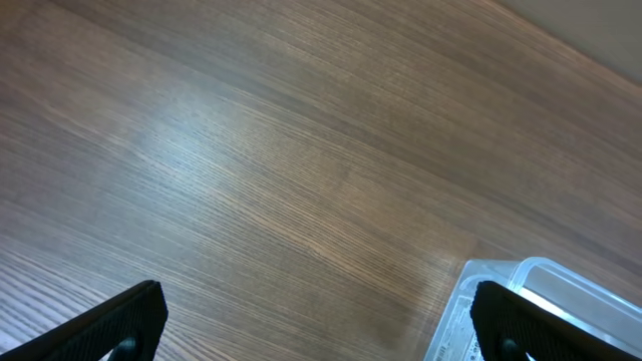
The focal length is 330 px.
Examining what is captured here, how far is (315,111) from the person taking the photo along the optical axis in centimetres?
36.0

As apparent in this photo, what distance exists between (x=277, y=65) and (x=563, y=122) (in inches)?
13.95

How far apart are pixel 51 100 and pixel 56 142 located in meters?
0.044

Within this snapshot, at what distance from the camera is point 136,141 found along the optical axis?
13.00 inches

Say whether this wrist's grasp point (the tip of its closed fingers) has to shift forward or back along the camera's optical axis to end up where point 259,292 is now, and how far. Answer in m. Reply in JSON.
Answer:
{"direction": "forward", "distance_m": 0.229}

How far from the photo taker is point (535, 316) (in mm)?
70

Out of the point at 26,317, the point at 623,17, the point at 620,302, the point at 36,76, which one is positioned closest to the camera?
the point at 620,302

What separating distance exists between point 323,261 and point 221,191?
0.128 meters

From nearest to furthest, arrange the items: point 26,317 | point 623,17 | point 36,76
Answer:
point 26,317 < point 36,76 < point 623,17

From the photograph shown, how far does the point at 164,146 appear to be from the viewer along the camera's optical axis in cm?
33.3

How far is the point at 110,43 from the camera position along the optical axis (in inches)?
13.45

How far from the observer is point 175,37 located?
1.153 ft

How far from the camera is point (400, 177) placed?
1.185 feet

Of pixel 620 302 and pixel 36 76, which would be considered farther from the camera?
pixel 36 76

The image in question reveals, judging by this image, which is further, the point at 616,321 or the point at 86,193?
the point at 616,321

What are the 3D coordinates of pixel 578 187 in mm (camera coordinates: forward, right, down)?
(388, 309, 6)

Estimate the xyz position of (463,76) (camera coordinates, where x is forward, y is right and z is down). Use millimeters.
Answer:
(390, 171, -127)

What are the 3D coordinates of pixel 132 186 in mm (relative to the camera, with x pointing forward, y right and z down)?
(324, -189, 4)

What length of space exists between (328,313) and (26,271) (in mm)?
288

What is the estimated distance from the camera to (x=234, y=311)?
1.048 ft

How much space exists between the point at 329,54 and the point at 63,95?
281 millimetres

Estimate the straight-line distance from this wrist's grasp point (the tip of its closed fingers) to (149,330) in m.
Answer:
0.047

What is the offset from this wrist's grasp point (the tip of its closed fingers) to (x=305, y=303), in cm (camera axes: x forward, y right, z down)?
(23.4, -1.6, 8.9)

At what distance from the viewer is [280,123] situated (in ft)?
1.156

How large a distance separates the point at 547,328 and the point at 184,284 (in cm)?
31.7

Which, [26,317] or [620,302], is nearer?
[620,302]

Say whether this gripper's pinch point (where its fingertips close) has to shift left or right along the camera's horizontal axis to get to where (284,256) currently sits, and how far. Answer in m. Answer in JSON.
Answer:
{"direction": "left", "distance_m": 0.038}
